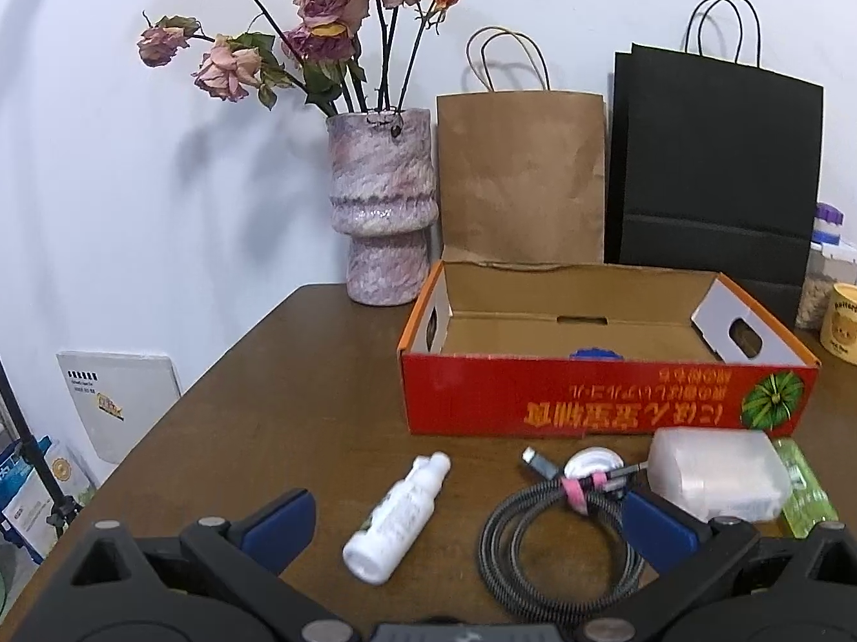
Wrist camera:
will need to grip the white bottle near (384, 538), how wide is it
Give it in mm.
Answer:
Around 28 millimetres across.
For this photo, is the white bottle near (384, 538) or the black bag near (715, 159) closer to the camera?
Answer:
Looks like the white bottle.
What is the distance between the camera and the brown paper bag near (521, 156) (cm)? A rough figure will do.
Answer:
54 centimetres.
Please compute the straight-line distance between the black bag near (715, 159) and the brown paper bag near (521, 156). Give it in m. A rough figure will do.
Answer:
Straight line: 0.23 metres.
